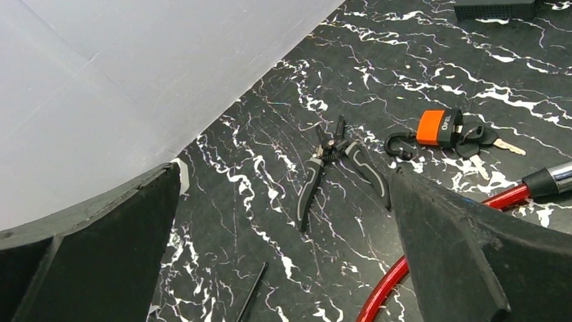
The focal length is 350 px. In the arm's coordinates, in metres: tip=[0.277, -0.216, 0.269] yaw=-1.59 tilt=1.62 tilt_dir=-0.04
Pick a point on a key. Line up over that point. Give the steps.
Key: at (490, 140)
Going straight down, the gripper lands at: (425, 320)
Error right in the picture ≈ 0.113 m
Error up in the picture ≈ 0.162 m
Picture right, in the arm's axes = (cos(yaw), sin(yaw)) = (cos(-1.59), sin(-1.59)) = (-0.019, -1.000)
Picture up, in the arm's axes = (-sin(yaw), cos(yaw)) = (1.000, -0.019)
Move = error right × picture right + error up × picture up = 0.113 × (-0.019, -1.000) + 0.162 × (1.000, -0.019) = (0.160, -0.116) m
Goal = tip + move = (0.277, -0.216) + (0.160, -0.116) = (0.437, -0.332) m
Distance to move = √(0.160² + (-0.116)²) = 0.198 m
Lined up already (within 0.02 m)? 0.198 ≥ 0.02, so no
